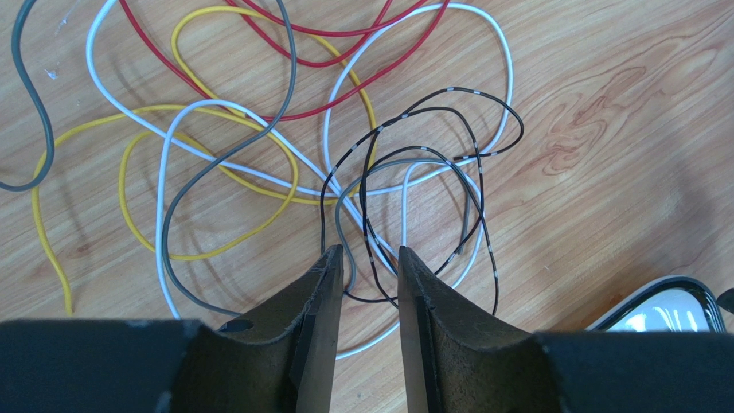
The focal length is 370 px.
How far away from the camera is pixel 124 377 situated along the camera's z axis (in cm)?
3.0

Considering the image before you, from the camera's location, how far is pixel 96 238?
0.484 ft

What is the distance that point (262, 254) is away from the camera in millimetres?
165

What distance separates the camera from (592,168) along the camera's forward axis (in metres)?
0.204

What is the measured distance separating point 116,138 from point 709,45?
0.307 metres

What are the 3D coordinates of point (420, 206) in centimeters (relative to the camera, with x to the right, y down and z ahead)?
(2.3, -0.2, 18.1)

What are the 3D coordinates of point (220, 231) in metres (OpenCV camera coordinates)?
(-0.065, 0.009, 0.159)

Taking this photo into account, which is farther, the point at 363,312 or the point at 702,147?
the point at 702,147

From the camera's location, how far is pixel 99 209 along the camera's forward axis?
5.75 inches

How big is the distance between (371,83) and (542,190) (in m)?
0.107

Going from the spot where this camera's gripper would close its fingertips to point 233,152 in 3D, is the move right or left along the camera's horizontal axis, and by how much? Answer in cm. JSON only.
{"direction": "left", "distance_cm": 5.5}

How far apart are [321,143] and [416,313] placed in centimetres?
9.9

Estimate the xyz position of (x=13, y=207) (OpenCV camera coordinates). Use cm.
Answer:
(-13.5, -0.1, 13.9)

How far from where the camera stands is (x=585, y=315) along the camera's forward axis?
0.221 metres

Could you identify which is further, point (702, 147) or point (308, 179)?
point (702, 147)

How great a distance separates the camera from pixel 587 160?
0.202 meters

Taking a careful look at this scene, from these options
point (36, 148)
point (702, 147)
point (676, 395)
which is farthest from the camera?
point (702, 147)

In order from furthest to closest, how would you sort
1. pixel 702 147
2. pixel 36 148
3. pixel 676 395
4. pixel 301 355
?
pixel 702 147, pixel 36 148, pixel 301 355, pixel 676 395

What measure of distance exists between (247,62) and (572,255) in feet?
0.639

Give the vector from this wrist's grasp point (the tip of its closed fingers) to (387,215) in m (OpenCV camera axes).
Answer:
(0.008, -0.016, 0.028)

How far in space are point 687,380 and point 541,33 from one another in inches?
7.57

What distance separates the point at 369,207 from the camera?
17.5 centimetres

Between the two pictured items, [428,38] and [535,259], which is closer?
[428,38]

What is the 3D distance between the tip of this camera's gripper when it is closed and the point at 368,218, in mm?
30

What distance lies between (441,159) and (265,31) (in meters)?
0.095

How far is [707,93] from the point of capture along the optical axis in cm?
21.6

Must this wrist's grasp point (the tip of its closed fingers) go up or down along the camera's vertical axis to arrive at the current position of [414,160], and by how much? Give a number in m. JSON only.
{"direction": "up", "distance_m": 0.042}
